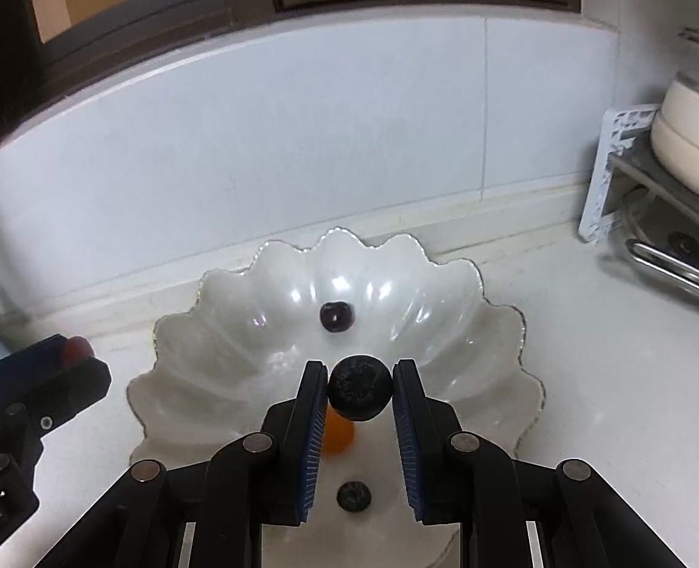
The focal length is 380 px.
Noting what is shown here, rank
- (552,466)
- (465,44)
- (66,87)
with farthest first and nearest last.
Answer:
1. (66,87)
2. (465,44)
3. (552,466)

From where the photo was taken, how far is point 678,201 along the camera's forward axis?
0.732ft

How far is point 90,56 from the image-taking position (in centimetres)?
30.0

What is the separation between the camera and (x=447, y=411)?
0.304 feet

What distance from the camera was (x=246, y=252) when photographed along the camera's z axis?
14.41 inches

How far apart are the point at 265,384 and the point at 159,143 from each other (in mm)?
225

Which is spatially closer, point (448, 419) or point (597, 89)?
point (448, 419)

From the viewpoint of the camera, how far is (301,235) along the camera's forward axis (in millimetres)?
370

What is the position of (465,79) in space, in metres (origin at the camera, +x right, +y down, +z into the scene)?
(0.104, -0.184, 0.291)

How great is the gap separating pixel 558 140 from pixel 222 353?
1.340ft

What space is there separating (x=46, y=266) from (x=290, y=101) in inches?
12.59

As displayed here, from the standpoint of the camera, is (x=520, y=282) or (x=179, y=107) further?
(x=520, y=282)

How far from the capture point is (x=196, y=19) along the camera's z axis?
1.021 ft

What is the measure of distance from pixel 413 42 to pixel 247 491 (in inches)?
12.62

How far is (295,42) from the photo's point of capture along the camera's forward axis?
24.6 cm

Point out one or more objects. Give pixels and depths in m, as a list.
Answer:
- round black berry (358, 386): 0.113 m

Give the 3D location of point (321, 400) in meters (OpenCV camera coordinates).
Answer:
(-0.008, 0.034, 0.105)

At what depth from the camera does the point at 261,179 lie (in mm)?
322
